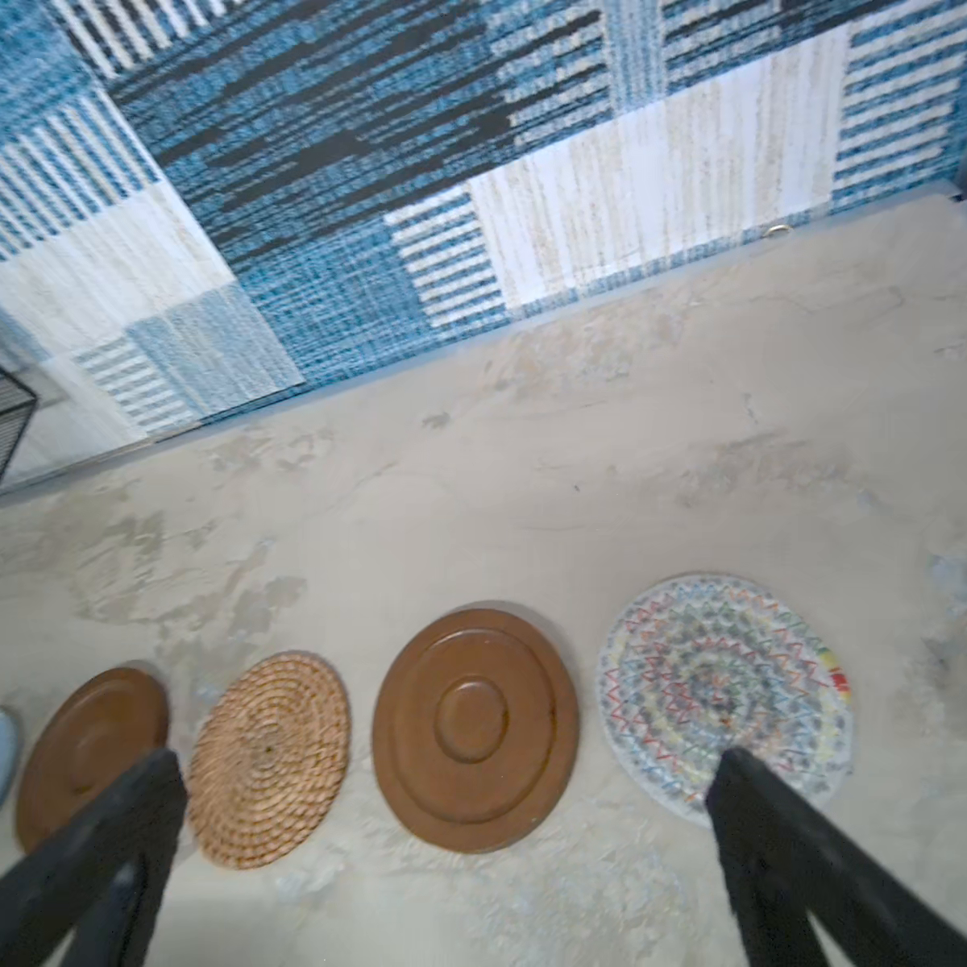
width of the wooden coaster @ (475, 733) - 108 millimeters
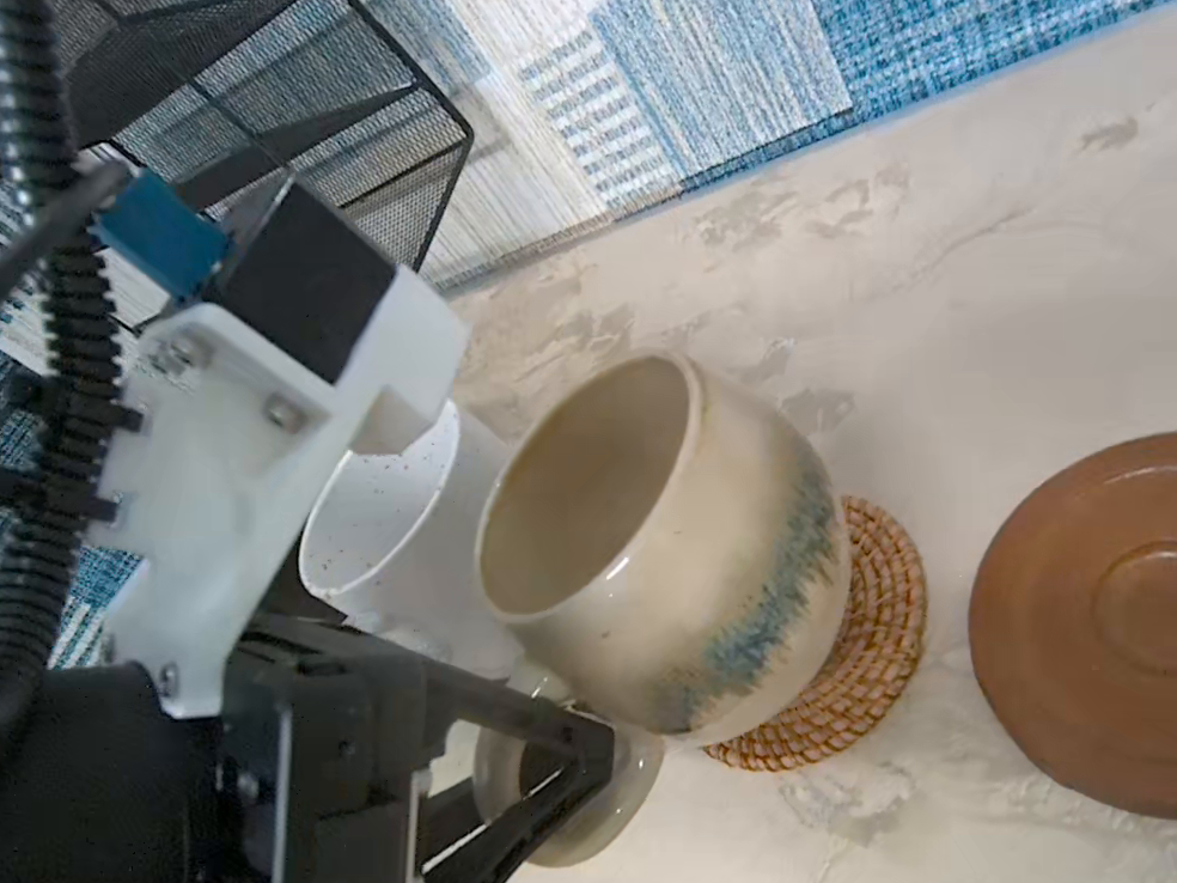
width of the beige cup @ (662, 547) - 110 millimeters
